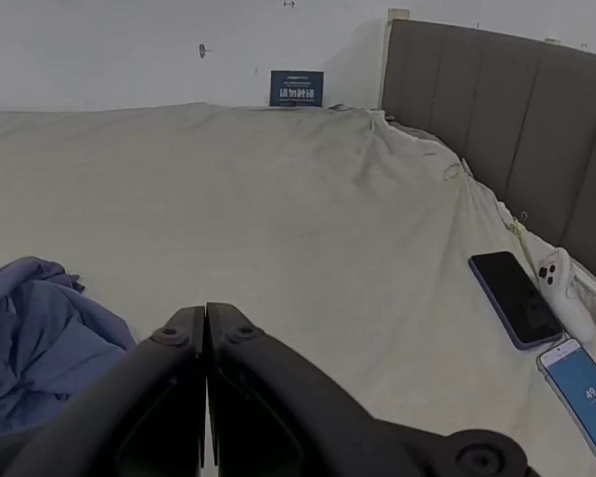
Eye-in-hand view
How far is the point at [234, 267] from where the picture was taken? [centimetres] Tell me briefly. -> Depth: 48.5 centimeters.
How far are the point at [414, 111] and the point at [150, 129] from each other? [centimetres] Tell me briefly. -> Somewhere around 69.1 centimeters.
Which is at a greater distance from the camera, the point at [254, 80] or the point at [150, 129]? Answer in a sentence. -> It would be the point at [254, 80].
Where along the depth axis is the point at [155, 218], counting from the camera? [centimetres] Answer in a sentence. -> The point at [155, 218] sits about 54.7 centimeters away.
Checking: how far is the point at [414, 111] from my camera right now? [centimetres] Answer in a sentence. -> It's 95.0 centimeters away.
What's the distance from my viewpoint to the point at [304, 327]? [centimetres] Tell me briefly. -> 42.0 centimeters.
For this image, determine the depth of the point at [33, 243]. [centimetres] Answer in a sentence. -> Its depth is about 44.5 centimeters.
